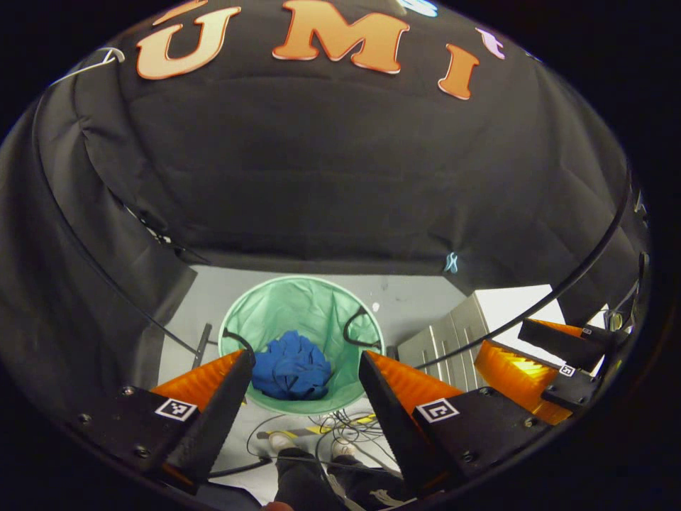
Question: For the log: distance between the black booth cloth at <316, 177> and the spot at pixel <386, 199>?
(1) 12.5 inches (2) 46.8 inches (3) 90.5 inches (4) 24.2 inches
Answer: 1

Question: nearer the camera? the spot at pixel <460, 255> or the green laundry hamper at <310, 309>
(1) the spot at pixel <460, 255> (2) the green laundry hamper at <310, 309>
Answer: 2

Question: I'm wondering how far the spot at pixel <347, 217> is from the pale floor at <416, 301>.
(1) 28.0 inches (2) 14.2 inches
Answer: 1

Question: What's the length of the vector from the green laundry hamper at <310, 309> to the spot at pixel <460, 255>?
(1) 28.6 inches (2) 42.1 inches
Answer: 2

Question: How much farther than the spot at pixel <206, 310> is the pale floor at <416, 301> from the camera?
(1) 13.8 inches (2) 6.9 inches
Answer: 1

